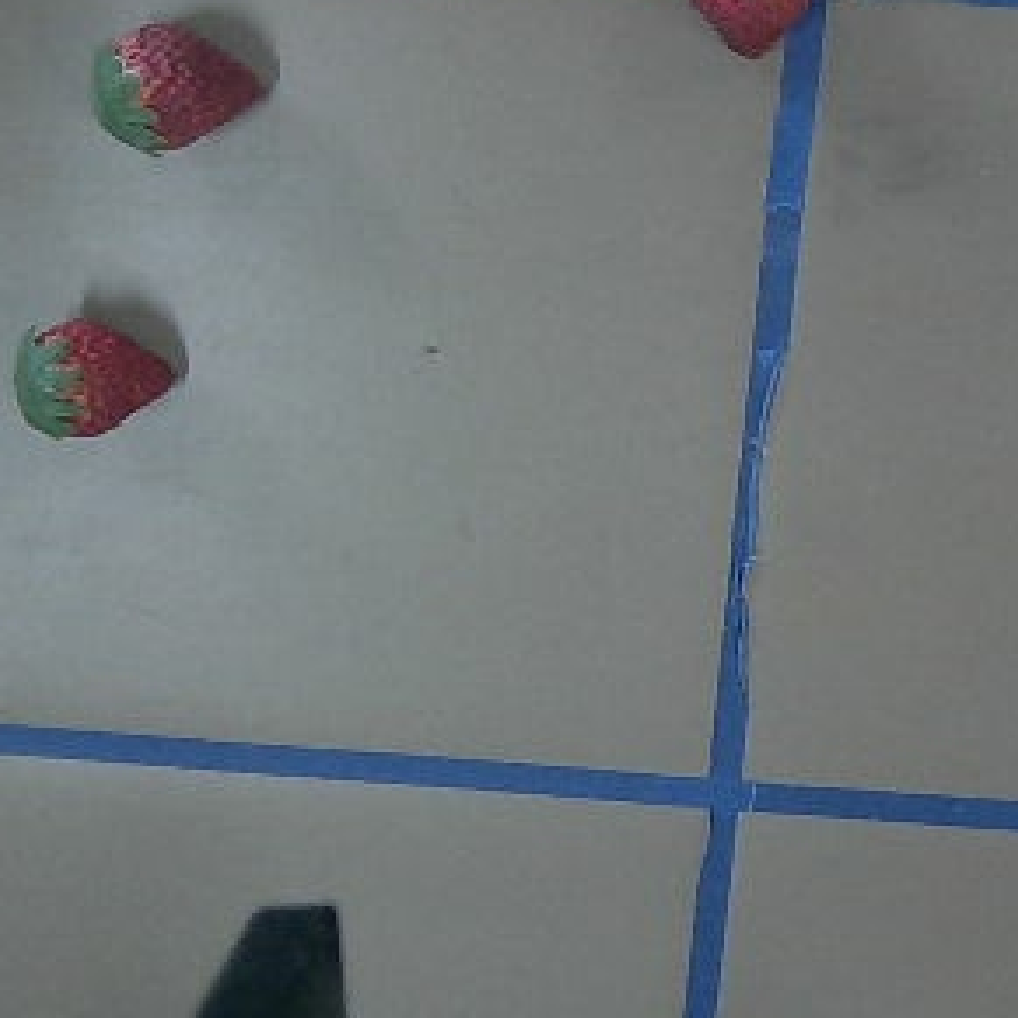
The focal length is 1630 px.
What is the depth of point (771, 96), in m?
0.424
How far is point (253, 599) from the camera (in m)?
0.461
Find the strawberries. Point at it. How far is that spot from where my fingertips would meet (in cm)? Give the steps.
Where the fingertips would meet: pixel (828, 936), depth ≈ 16.0 cm
Strawberries: pixel (180, 85), depth ≈ 39.6 cm
Forward = object depth - fingertip depth = 39.6 - 16.0 = 23.6 cm
Right of the fingertips ≈ -14.0 cm
Down from the fingertips ≈ -12.3 cm
Straight-line distance = sqrt(forward^2 + right^2 + down^2) = sqrt(23.6^2 + (-14.0)^2 + (-12.3)^2) = 30.1 cm
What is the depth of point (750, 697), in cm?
46.8
